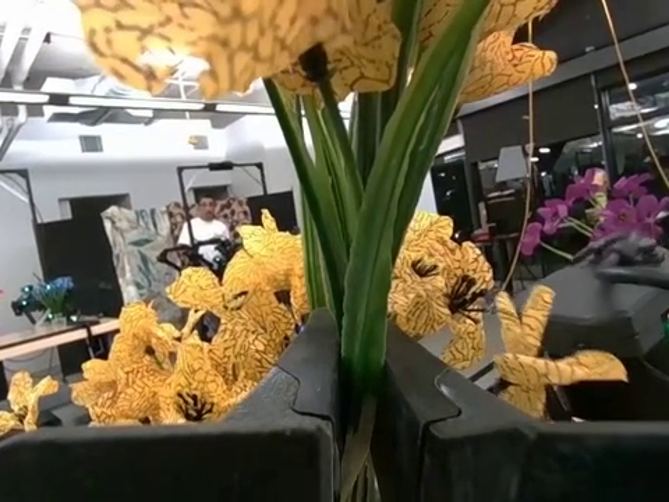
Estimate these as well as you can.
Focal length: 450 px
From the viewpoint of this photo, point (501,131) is 4782mm away.
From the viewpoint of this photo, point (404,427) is 66mm away.
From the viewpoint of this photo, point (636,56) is 4047mm away.
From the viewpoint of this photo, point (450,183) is 5042mm away.
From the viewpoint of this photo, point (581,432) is 36mm away.
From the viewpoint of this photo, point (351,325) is 89mm away.
